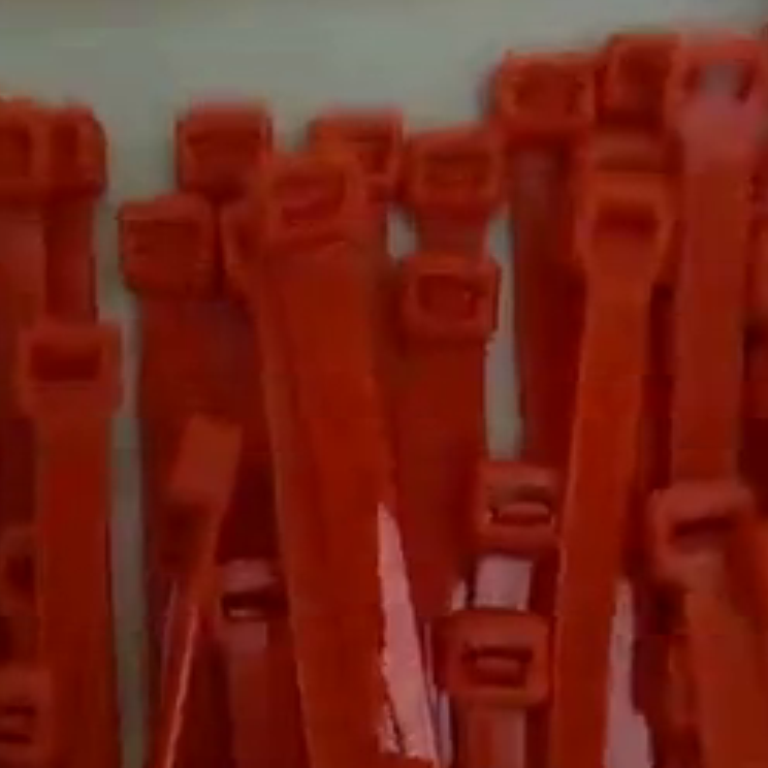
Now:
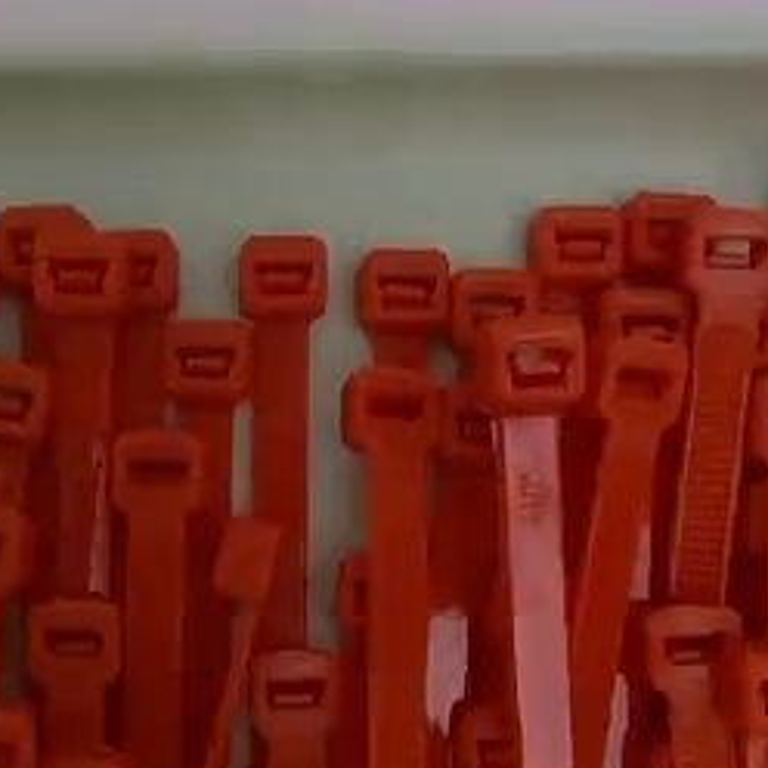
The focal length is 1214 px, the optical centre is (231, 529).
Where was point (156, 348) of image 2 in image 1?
[86, 233]
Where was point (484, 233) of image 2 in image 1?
[442, 90]
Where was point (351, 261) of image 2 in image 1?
[298, 127]
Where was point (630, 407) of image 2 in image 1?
[615, 261]
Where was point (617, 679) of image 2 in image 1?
[618, 573]
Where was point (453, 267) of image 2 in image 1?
[409, 128]
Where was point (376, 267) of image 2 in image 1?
[325, 131]
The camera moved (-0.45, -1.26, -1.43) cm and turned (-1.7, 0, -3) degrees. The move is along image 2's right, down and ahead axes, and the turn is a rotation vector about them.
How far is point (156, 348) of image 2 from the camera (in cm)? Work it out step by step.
Same point in image 1: (86, 233)
Lens distortion: small
Corrected for the turn = (86, 233) rotated by (1.7, 0, 3) degrees = (102, 187)
Parallax in y = 187 - 348 = -161 px
Pixels from centre = 187 - 529 = -342 px
Depth = (focal length * move down - pixels from centre * move ahead) / parallax = (1214 * (-1.26) - (-342) * (-1.43)) / (-161) = (-1529.64 - 489.06) / (-161) = -2018.7 / (-161) = 12.5 cm
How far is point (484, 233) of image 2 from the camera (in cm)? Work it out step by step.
Same point in image 1: (442, 90)
Lens distortion: small
Corrected for the turn = (442, 90) rotated by (1.7, 0, 3) degrees = (468, 61)
Parallax in y = 61 - 233 = -172 px
Pixels from centre = 61 - 529 = -468 px
Depth = (focal length * move down - pixels from centre * move ahead) / parallax = (1214 * (-1.26) - (-468) * (-1.43)) / (-172) = (-1529.64 - 669.24) / (-172) = -2198.88 / (-172) = 12.8 cm
